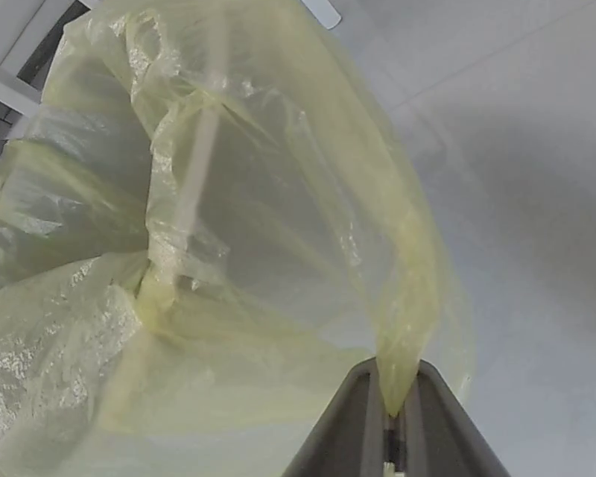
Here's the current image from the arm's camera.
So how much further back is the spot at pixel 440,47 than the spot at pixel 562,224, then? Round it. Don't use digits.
Ten centimetres
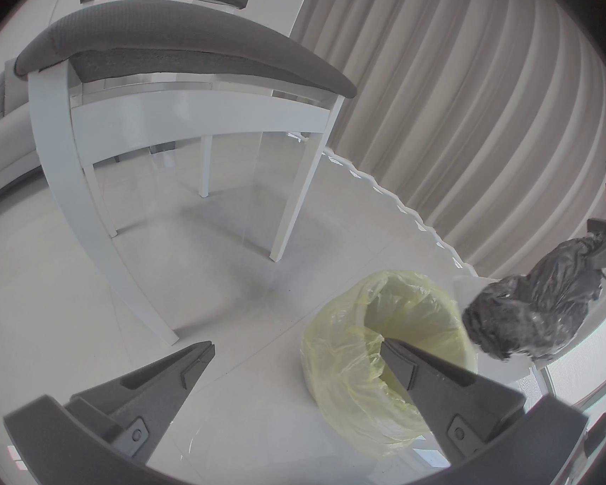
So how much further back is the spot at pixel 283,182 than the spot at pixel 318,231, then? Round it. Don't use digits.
Nineteen centimetres
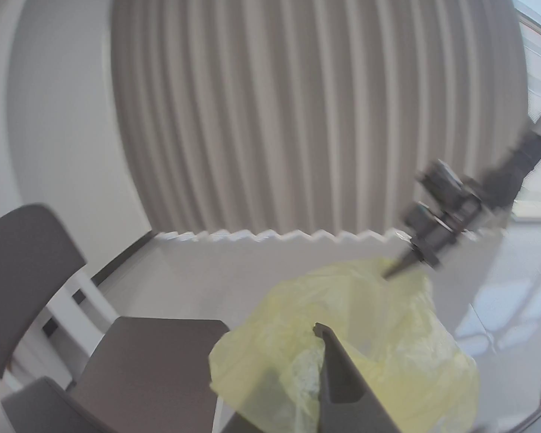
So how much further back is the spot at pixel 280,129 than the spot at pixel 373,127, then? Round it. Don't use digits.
Nineteen centimetres
